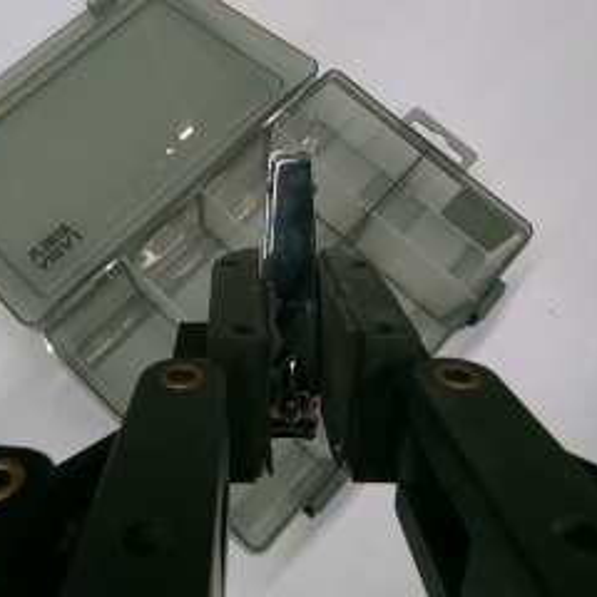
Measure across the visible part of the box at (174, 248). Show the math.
True size ~ 19.6 cm
Opposite edges: (62, 361), (345, 78)
Apparent size = sqrt((345 - 62)**2 + (361 - 78)**2) = 400 px
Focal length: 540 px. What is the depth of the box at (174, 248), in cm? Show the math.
Distance = focal length * true size / apparent size = 540 * 19.6 / 400 = 26.5 cm
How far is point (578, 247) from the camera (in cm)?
30.1
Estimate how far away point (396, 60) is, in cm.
32.7
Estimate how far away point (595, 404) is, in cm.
27.7
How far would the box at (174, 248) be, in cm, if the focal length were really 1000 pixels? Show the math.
Distance = focal length * true size / apparent size = 1000 * 19.6 / 400 = 49.0 cm
